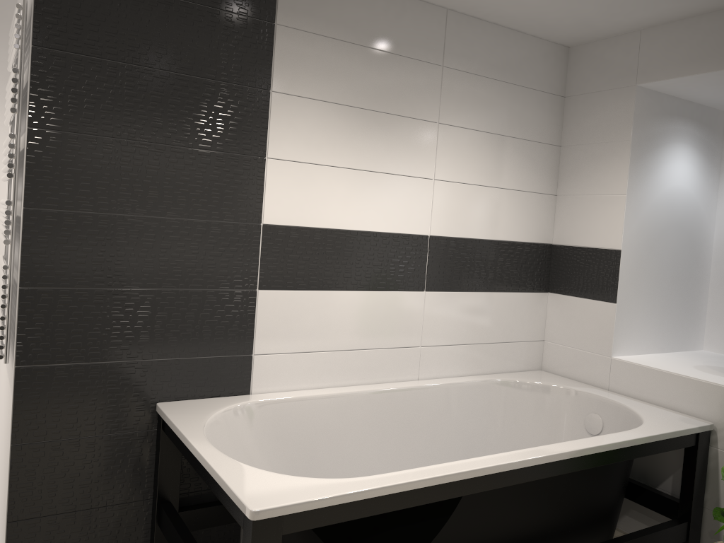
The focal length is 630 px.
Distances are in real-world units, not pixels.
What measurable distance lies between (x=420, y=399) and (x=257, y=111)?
155 centimetres

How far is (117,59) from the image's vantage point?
2.31 meters

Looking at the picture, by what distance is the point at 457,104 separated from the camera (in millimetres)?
3163

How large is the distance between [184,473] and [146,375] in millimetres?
448

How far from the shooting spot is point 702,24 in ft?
9.53

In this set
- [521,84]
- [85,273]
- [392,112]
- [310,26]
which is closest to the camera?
[85,273]

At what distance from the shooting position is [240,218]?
260 centimetres

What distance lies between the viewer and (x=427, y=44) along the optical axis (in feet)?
9.96

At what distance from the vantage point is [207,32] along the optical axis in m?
2.47

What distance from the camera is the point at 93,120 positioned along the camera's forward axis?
2.28 meters

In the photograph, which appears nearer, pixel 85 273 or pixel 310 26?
pixel 85 273

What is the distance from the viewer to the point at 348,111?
283 cm

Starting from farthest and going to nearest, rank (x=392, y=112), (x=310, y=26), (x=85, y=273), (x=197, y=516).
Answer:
1. (x=392, y=112)
2. (x=310, y=26)
3. (x=197, y=516)
4. (x=85, y=273)

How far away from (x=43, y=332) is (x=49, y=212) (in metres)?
0.43

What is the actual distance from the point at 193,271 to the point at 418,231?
3.71ft

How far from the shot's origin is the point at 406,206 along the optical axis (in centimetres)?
304

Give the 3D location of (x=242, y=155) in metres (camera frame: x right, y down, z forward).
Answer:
(-0.50, -0.40, 2.59)

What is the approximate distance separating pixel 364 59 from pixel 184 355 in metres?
1.52

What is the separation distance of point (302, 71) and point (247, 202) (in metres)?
0.62

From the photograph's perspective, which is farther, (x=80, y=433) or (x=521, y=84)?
(x=521, y=84)

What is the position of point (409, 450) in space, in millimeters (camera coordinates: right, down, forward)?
(229, 959, 3007)

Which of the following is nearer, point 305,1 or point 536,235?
point 305,1

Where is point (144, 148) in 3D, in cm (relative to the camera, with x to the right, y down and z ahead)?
(-83, -39, 238)
